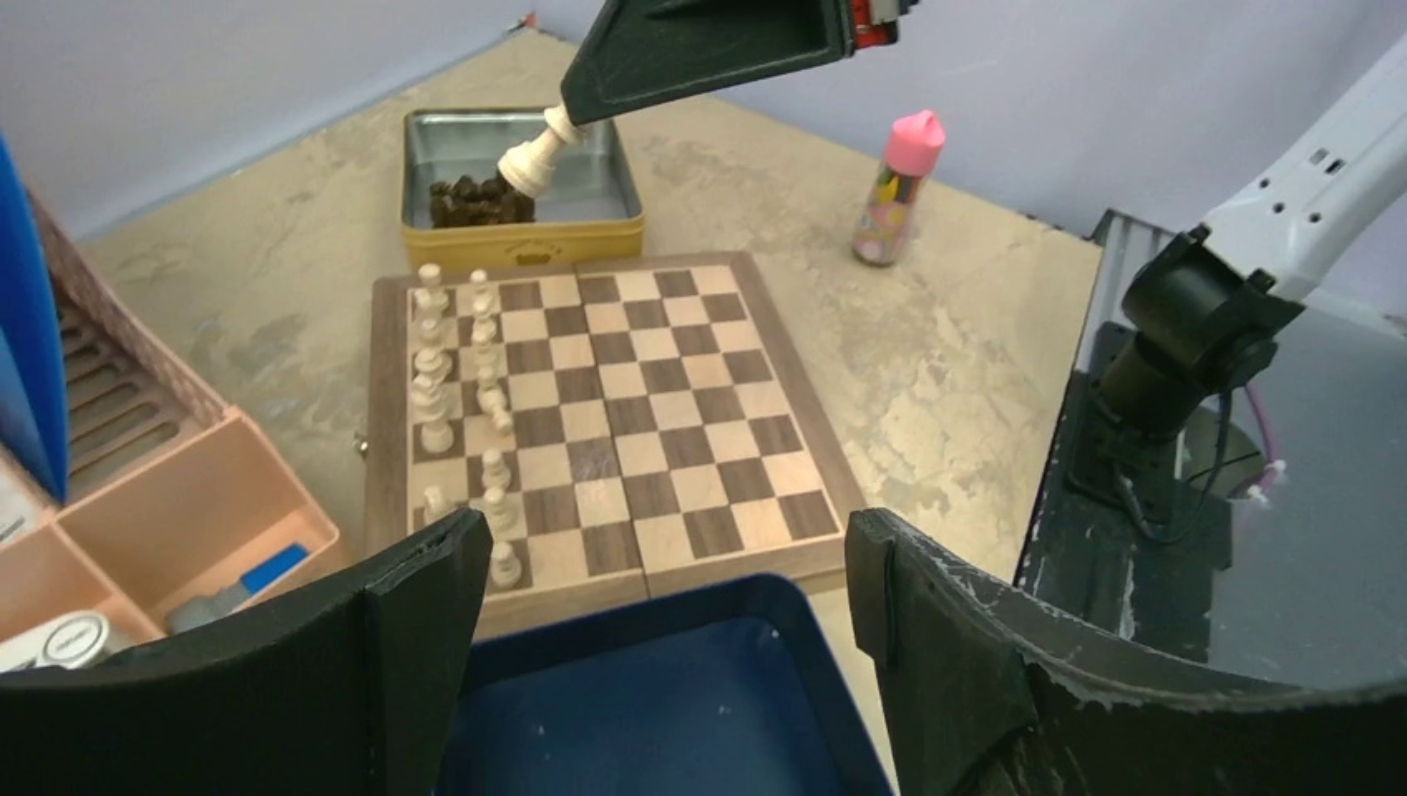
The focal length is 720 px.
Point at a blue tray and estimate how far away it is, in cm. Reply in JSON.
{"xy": [671, 695], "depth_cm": 36.8}
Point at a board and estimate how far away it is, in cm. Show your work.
Pixel: (681, 490)
Endpoints: (369, 463), (827, 421)
Apparent size = sqrt((827 - 369)^2 + (463 - 421)^2) = 460 px
Real size ≈ 28.4 cm
Depth = focal length * real size / apparent size = 720 * 28.4 / 460 = 44.5 cm
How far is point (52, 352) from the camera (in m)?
0.342
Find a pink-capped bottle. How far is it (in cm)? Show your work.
Pixel: (916, 133)
Endpoints: (870, 262), (927, 110)
Apparent size = sqrt((927 - 870)^2 + (262 - 110)^2) = 162 px
Real size ≈ 13.2 cm
Depth = focal length * real size / apparent size = 720 * 13.2 / 162 = 58.7 cm
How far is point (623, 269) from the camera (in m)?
0.550
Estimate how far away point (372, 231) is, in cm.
58.1
